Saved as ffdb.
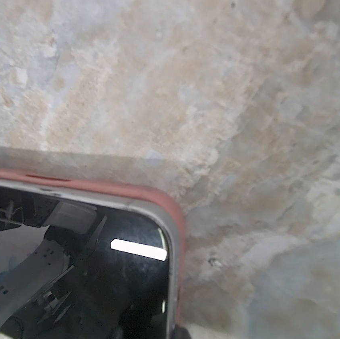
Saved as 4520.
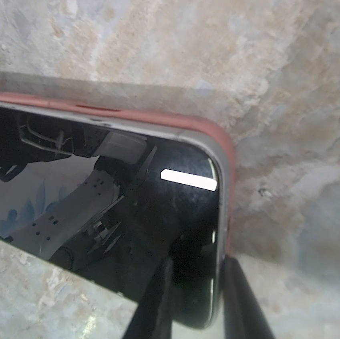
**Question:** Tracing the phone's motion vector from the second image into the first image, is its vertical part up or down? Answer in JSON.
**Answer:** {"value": "down"}

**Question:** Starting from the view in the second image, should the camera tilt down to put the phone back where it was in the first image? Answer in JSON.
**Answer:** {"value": "no"}

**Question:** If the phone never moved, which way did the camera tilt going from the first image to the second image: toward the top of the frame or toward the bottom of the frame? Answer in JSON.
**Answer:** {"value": "toward the bottom of the frame"}

